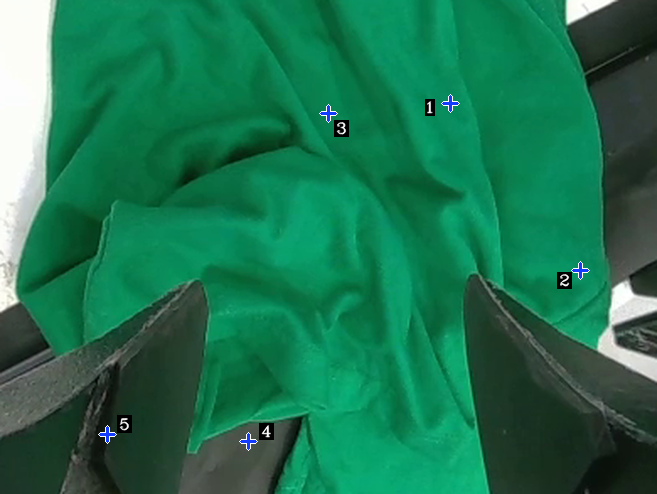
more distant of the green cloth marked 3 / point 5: the green cloth marked 3
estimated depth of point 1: 278 millimeters
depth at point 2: 319 millimeters
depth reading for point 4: 308 millimeters
